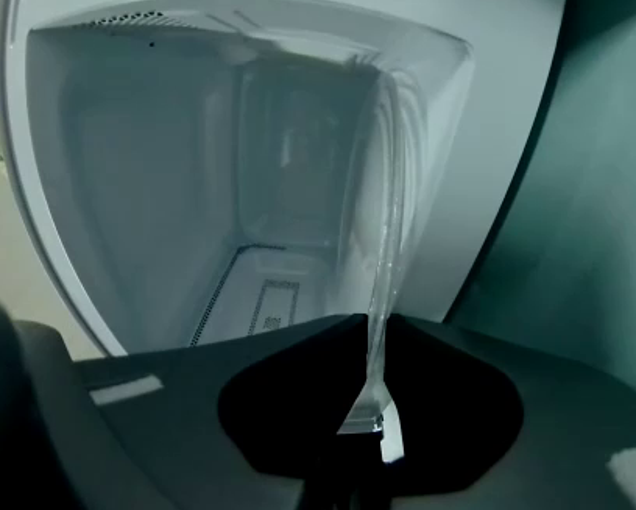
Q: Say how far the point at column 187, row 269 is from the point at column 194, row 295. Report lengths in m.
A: roughly 0.03 meters
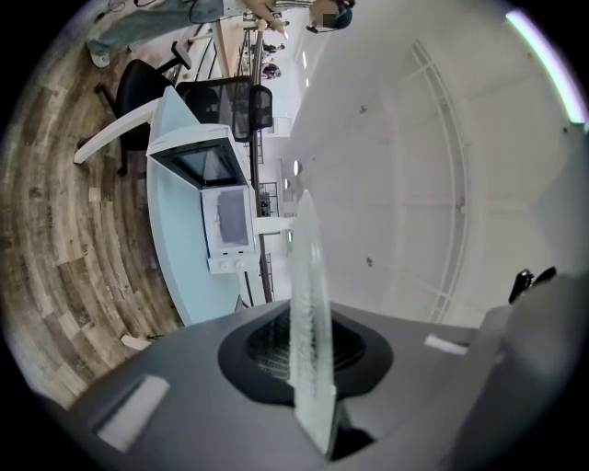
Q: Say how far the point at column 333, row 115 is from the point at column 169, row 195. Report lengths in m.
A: roughly 4.16 meters
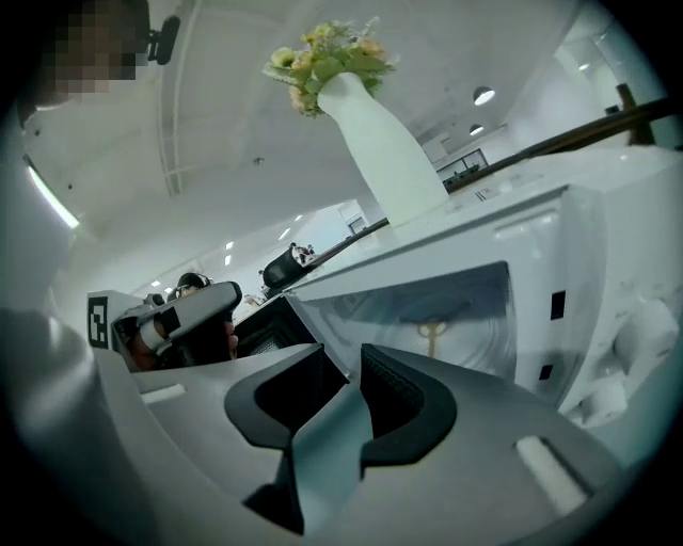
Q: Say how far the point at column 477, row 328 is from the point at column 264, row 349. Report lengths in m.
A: roughly 0.36 meters
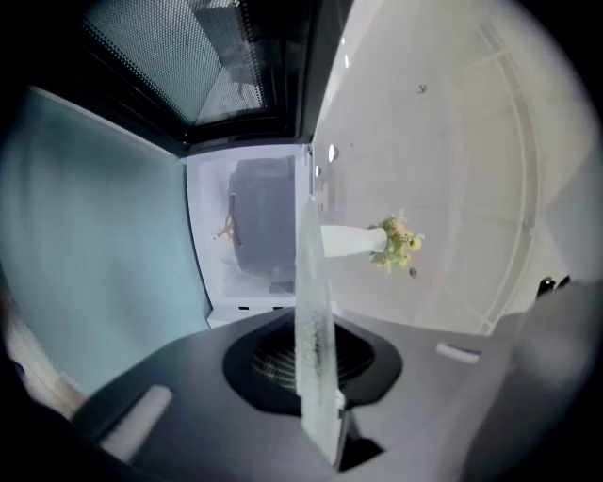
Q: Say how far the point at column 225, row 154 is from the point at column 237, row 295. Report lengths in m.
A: roughly 0.29 meters
